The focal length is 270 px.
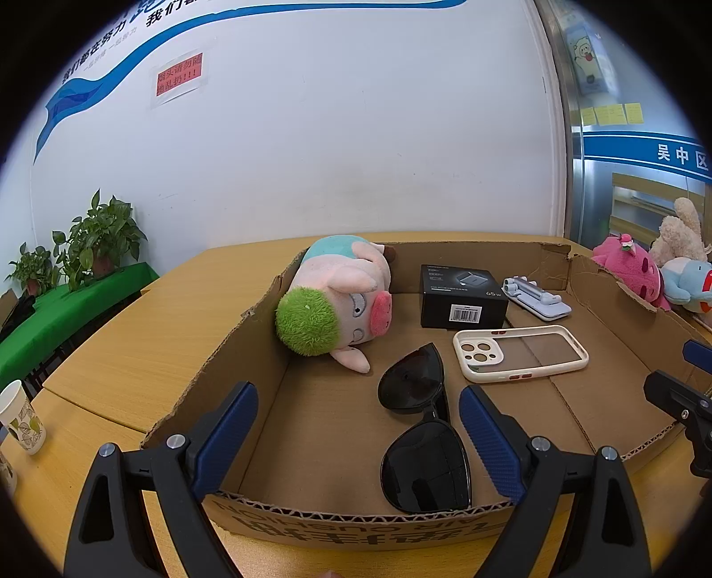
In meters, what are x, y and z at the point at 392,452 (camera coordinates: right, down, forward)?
(0.022, 0.086, 0.149)

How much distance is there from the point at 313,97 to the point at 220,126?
315mm

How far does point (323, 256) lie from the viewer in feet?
0.848

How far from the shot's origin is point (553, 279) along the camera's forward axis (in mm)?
364

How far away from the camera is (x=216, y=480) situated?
0.068 metres

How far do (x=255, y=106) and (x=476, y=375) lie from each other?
903 mm

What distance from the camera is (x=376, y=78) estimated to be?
23.79 inches

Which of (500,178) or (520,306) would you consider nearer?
(520,306)

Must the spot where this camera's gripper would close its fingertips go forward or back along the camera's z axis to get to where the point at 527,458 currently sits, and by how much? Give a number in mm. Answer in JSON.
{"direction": "back", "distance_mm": 68}

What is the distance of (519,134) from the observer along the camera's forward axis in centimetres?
65.0

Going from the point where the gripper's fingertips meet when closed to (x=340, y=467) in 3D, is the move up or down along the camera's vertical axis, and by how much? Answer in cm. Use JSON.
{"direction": "down", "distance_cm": 6.9}

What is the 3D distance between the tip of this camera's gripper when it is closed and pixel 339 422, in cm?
8.3

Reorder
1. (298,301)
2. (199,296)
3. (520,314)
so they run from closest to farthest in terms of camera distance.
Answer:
(298,301) → (520,314) → (199,296)

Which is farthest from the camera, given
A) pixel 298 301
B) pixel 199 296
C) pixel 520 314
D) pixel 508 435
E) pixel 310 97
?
pixel 310 97

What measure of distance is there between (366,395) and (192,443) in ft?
0.544

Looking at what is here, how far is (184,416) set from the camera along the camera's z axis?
10.5 centimetres

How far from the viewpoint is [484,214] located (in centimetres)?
79.1

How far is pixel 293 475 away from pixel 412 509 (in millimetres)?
80

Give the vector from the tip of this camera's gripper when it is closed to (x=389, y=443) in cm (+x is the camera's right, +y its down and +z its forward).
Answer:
(2.3, 5.8, 4.4)

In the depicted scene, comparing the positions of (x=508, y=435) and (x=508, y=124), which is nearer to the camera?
(x=508, y=435)

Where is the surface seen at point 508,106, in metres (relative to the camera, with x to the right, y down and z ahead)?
(0.498, -0.661, 0.609)

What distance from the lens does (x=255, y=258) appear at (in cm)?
64.9

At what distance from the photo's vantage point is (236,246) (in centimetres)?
83.8

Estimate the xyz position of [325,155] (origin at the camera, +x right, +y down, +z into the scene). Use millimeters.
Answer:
(-89, -453, 723)

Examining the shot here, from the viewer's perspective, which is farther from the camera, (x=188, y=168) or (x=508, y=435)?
(x=188, y=168)

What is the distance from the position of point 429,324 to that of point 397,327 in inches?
1.47

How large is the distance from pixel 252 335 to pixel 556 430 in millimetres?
243
